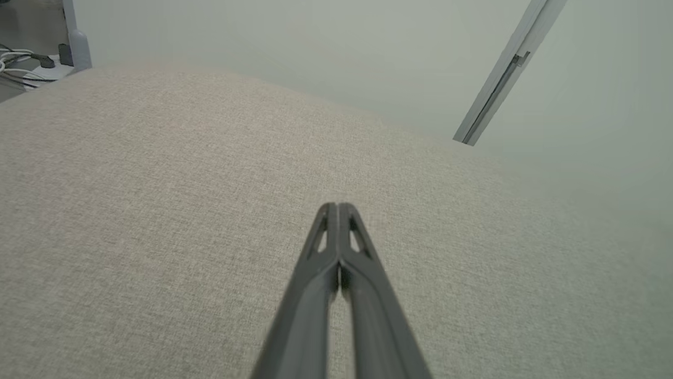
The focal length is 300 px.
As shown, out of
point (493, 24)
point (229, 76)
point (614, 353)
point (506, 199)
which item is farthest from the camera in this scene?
point (493, 24)

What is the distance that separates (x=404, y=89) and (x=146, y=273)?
68.0cm

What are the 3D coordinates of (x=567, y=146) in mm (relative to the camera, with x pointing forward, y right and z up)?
(766, 607, 113)

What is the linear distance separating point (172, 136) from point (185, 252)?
13.2 centimetres

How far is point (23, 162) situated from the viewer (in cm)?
21.2

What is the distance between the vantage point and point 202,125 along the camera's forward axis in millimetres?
298

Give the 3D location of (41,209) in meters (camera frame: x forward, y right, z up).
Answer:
(0.186, -0.184, -0.013)

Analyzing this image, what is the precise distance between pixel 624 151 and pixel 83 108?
3.612 ft

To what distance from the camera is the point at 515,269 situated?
0.25 meters

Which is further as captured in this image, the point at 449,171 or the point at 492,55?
the point at 492,55

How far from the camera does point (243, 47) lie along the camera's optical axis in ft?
2.32

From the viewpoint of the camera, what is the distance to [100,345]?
5.67 inches

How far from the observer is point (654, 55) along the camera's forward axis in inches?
24.26

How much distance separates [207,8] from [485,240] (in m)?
0.73

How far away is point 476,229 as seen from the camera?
280 millimetres

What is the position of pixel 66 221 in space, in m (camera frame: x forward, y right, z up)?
(0.185, -0.166, -0.019)

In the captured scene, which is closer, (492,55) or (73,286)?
(73,286)

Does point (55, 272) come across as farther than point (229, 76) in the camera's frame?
No

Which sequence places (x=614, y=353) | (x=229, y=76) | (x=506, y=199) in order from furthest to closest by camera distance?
(x=229, y=76) → (x=506, y=199) → (x=614, y=353)

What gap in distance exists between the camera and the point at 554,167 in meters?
0.80

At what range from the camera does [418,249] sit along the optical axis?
23.9 centimetres

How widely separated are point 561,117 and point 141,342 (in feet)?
2.98

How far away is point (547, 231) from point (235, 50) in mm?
715
